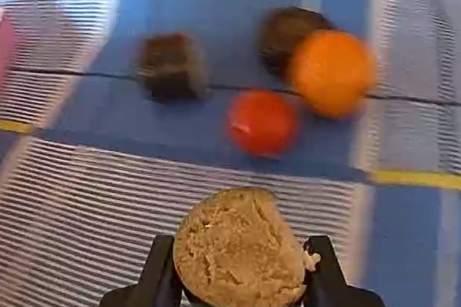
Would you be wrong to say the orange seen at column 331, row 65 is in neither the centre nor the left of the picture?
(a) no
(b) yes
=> a
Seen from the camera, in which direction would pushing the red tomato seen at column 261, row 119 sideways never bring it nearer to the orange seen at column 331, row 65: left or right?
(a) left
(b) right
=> a
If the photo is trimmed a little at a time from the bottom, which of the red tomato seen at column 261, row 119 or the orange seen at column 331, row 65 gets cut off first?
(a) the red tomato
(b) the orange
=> a
